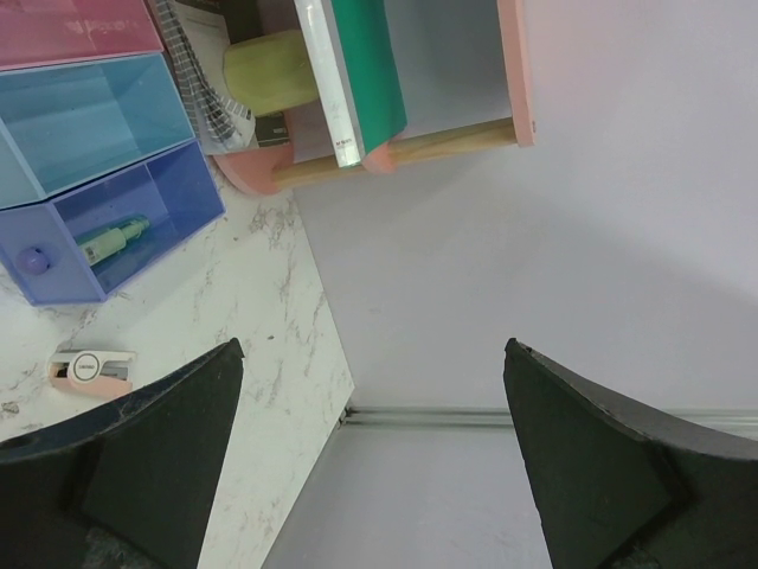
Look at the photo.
(1) width of the pale pink stapler?
Solution: About 35 millimeters.
(2) what's the real distance the purple-blue bin at column 167, row 189 to the light-blue plastic bin at column 77, row 121
Solution: About 94 millimeters.
(3) What distance separates the purple-blue bin at column 167, row 189 from the camera?
Solution: About 459 millimeters.
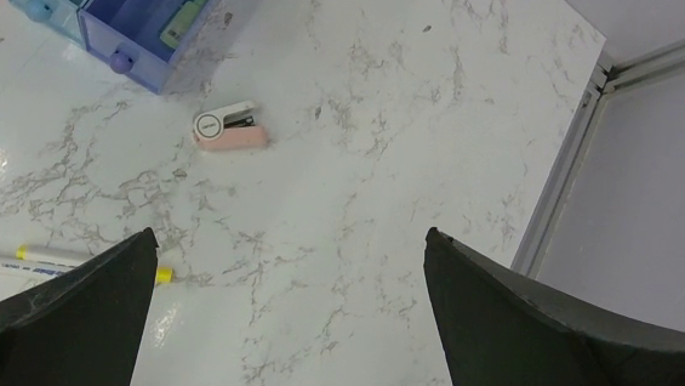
(4) width of the small pale pink plastic stapler?
Solution: About 38 millimeters.
(5) What distance separates the small pale pink plastic stapler from the camera?
Solution: About 428 millimeters.
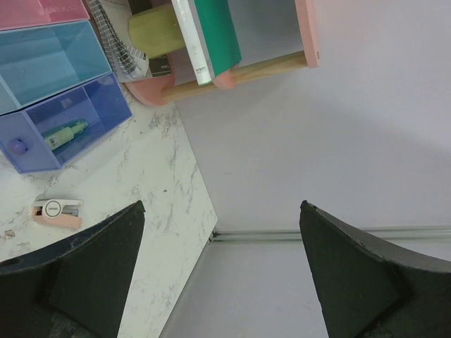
(6) What distance separates the blue bin at column 46, row 60 from the camera?
Solution: About 395 millimeters.
